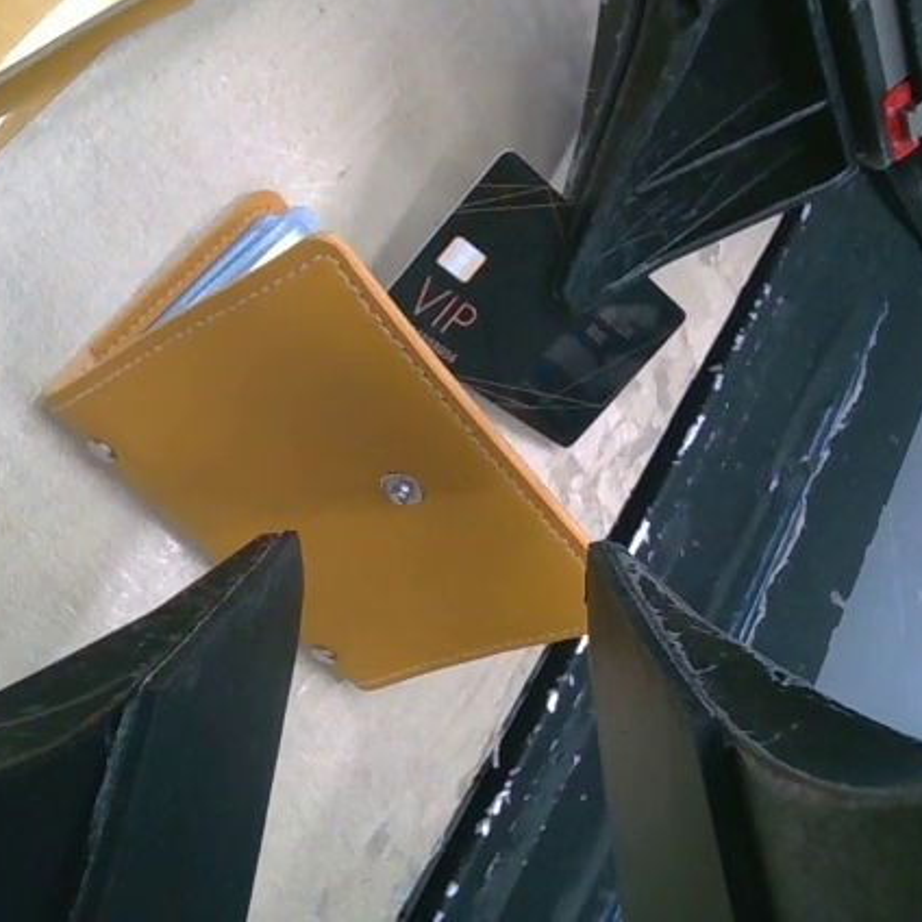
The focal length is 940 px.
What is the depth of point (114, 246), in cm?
20.7
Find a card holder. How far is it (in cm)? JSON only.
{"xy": [275, 409], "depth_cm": 17.9}
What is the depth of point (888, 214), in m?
0.404
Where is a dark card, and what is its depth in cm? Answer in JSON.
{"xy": [549, 357], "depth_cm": 25.0}
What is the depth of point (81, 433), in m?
0.198
